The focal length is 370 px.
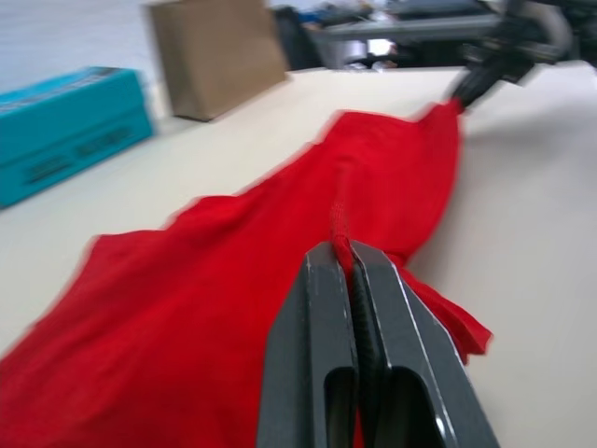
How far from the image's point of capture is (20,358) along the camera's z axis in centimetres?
17.3

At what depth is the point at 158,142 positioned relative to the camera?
480mm

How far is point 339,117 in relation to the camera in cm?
32.1

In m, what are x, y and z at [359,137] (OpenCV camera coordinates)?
(0.050, -0.071, 0.303)

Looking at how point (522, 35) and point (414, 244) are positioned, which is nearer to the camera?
point (414, 244)

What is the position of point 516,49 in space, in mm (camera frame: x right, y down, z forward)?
(178, -142, 298)

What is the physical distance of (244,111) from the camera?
534mm

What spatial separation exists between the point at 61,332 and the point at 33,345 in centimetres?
1.5

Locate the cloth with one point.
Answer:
(279,281)

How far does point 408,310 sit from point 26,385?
0.580ft

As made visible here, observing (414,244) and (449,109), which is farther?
(449,109)

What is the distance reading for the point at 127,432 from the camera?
13.3cm

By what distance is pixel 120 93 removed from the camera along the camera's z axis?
17.34 inches

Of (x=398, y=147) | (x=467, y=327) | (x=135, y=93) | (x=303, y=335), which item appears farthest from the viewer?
(x=135, y=93)

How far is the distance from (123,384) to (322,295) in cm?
12.0

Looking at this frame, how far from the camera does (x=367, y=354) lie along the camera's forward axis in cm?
6.2

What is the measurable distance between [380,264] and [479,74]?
0.32 m

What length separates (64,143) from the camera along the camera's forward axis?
0.41 meters
